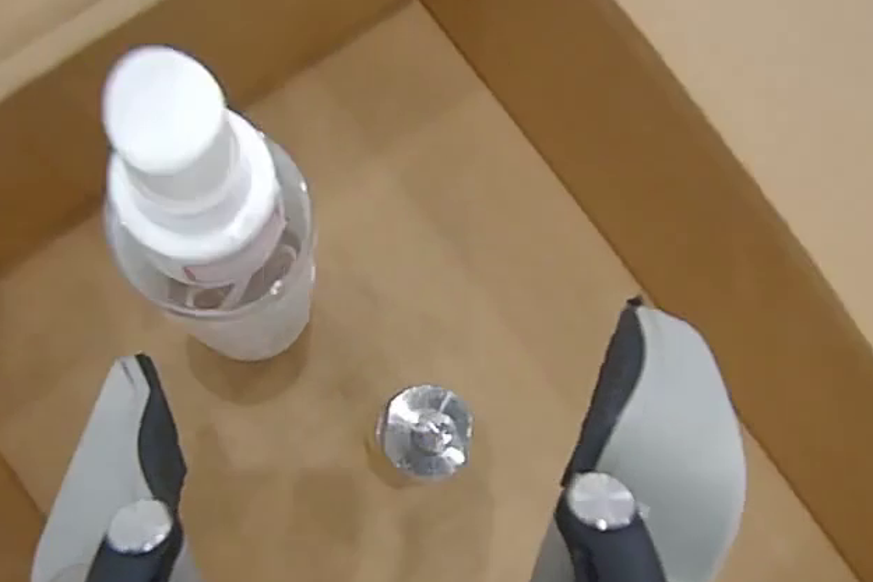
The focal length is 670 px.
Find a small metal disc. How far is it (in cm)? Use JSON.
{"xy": [422, 431], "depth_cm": 16.9}
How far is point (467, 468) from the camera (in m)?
0.219
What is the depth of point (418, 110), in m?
0.230
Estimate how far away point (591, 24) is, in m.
0.181
